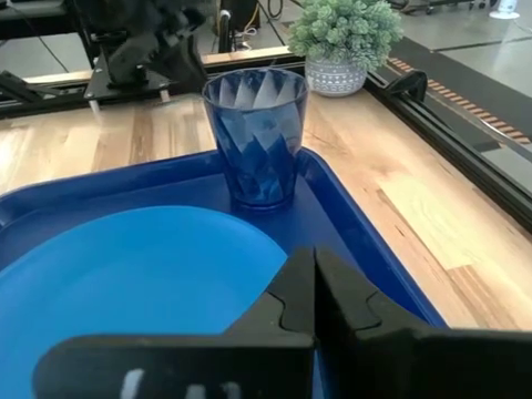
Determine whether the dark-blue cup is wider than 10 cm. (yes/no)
No
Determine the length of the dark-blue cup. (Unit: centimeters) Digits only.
12.6
